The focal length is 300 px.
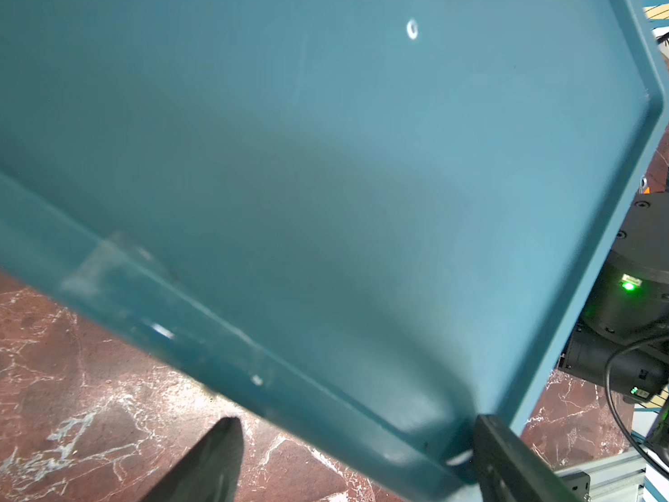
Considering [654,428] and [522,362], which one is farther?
[654,428]

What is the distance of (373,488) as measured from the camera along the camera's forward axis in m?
0.34

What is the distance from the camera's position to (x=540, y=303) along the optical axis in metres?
0.11

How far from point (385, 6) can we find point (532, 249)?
9.4 centimetres

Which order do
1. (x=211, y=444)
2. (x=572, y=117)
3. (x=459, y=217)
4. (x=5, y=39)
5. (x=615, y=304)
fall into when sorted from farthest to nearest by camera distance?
(x=615, y=304) > (x=572, y=117) > (x=459, y=217) > (x=211, y=444) > (x=5, y=39)

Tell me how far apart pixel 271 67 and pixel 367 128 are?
0.03 m

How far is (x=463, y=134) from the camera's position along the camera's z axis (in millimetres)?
100

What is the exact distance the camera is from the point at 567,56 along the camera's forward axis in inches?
4.71

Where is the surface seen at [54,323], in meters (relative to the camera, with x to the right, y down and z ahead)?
(-0.206, 0.050, 0.238)

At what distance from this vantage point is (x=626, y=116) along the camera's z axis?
137mm

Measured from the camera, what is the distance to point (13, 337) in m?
0.23

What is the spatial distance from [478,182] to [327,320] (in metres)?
0.07

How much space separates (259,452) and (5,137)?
309 mm

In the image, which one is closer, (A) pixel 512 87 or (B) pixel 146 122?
(B) pixel 146 122

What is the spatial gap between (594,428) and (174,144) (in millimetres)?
719

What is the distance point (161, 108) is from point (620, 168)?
18.8 cm

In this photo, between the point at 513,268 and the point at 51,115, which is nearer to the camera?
the point at 51,115

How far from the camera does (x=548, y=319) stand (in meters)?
0.12

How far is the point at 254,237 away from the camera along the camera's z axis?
0.246 feet

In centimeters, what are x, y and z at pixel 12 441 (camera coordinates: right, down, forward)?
(-23.0, 12.8, 23.2)

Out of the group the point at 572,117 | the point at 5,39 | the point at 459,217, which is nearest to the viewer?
the point at 5,39

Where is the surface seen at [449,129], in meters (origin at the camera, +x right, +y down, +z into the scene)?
(0.038, -0.038, 0.098)

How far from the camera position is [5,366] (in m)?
0.23
